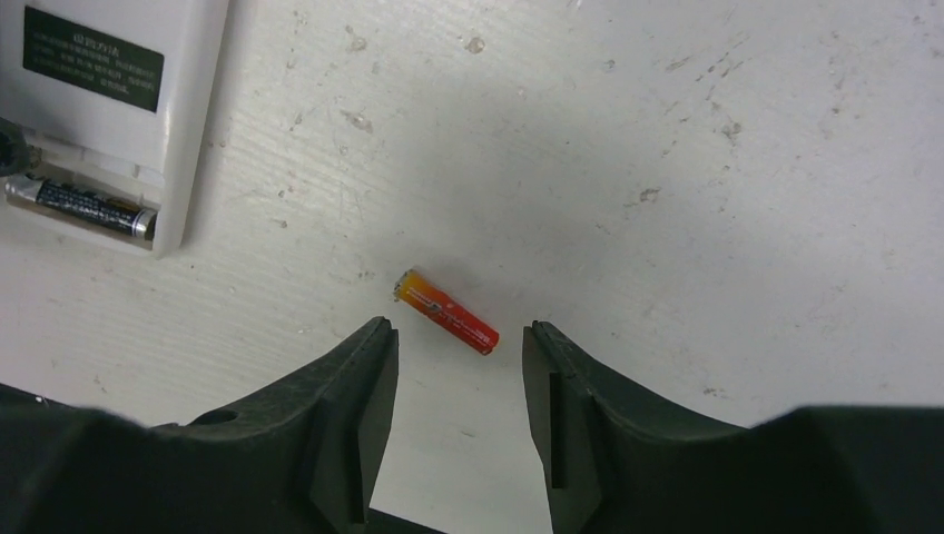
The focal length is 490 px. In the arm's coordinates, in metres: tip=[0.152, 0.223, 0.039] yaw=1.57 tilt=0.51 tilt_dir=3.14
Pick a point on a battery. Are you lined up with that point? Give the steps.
Battery: pixel (414, 292)
Going straight down, the gripper lands at: (459, 283)
Gap right in the image ≈ -0.016 m
Gap up in the image ≈ -0.001 m
Image right, in the arm's axes = (cos(yaw), sin(yaw)) = (cos(1.57), sin(1.57)) = (0.001, 1.000)
Image up, in the arm's axes = (-sin(yaw), cos(yaw)) = (-1.000, 0.001)
Move = gap right · image right + gap up · image up = -0.016 · (0.001, 1.000) + (-0.001) · (-1.000, 0.001) = (0.001, -0.016) m
New position = tip + move = (0.152, 0.223) + (0.001, -0.016) = (0.153, 0.207) m
Distance to move = √(0.001² + (-0.016)²) = 0.016 m
Lined up (within 0.02 m)? 0.016 < 0.02, so yes
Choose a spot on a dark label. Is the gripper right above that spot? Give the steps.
Dark label: pixel (74, 55)
Going straight down, the gripper lands at: (459, 283)
Gap right in the image ≈ -0.108 m
Gap up in the image ≈ 0.077 m
Image right, in the arm's axes = (cos(yaw), sin(yaw)) = (cos(1.57), sin(1.57)) = (0.001, 1.000)
Image up, in the arm's axes = (-sin(yaw), cos(yaw)) = (-1.000, 0.001)
Move = gap right · image right + gap up · image up = -0.108 · (0.001, 1.000) + 0.077 · (-1.000, 0.001) = (-0.077, -0.108) m
New position = tip + move = (0.152, 0.223) + (-0.077, -0.108) = (0.075, 0.115) m
Distance to move = √((-0.077)² + (-0.108)²) = 0.133 m
Lined up (within 0.02 m)? 0.133 ≥ 0.02, so no
